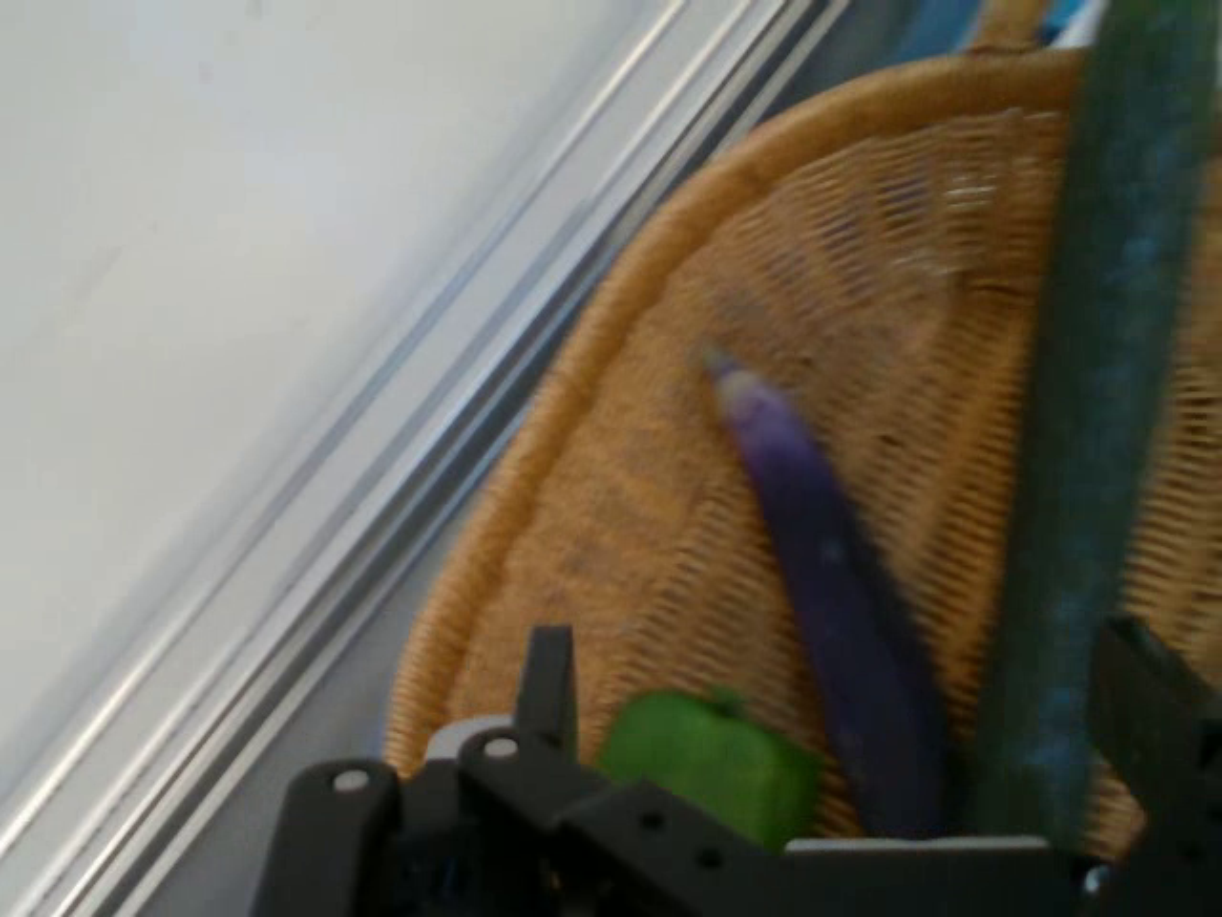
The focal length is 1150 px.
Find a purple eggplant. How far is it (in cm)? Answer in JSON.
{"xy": [884, 711], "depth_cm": 36.4}
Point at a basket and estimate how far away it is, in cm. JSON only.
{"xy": [860, 249], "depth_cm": 42.4}
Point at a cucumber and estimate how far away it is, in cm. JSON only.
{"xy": [1138, 142], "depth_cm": 31.5}
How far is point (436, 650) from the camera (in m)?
0.384
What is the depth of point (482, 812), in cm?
12.4
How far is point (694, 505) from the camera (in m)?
0.428
